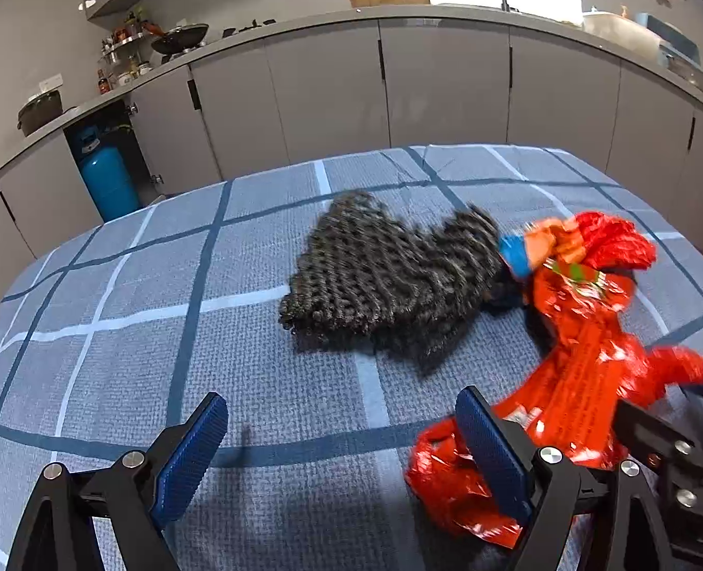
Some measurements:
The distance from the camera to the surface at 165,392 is 0.150 metres.
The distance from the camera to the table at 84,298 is 0.225 metres.
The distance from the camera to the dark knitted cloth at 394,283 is 0.147 metres.
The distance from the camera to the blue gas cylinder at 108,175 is 1.205 metres.
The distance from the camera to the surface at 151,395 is 0.149 metres.
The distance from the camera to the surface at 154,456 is 0.066 metres.
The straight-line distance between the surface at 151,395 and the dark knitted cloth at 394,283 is 0.148 metres.
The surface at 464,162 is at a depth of 0.318 metres.
